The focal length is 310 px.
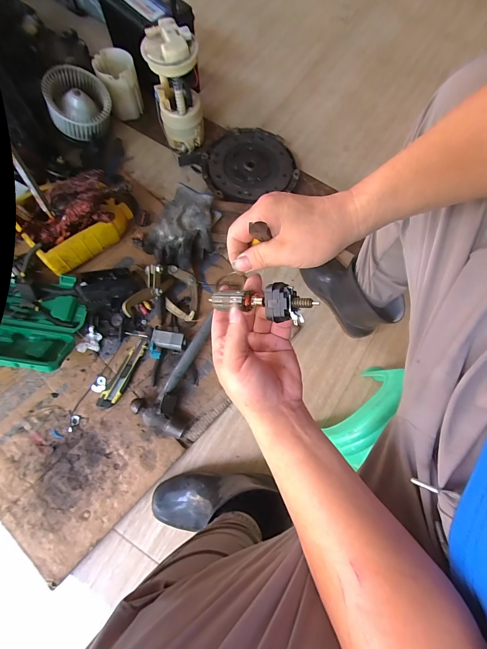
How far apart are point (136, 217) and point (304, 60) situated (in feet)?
2.473

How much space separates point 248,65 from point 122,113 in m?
0.460

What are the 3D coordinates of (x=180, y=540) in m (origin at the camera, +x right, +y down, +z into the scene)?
(-0.122, 0.417, 0.597)

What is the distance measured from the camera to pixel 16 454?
2.059 feet

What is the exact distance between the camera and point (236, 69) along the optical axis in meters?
1.041

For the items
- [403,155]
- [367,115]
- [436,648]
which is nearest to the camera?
[436,648]

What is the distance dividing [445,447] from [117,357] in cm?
62.2

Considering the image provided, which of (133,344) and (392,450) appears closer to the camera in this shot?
(392,450)

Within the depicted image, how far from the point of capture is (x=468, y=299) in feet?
1.004

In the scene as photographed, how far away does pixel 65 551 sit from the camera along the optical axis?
0.582 meters

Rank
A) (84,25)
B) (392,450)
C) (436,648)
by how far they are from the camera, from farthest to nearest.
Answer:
(84,25) > (392,450) > (436,648)

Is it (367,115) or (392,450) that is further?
(367,115)

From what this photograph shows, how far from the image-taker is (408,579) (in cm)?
21.9

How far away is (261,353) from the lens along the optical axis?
32.6cm

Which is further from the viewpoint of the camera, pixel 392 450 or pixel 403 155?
pixel 392 450

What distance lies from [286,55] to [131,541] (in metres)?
1.387

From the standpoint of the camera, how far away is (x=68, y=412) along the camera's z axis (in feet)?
2.151

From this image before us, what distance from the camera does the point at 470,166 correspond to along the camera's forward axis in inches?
9.65

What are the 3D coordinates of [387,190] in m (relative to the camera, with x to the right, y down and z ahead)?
(0.119, -0.111, 0.255)

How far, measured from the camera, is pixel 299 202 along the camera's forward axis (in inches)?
10.52

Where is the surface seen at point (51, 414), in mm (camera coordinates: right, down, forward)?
(-405, 190, 652)

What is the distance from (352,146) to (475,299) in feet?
2.502

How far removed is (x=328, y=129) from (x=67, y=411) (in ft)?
3.307
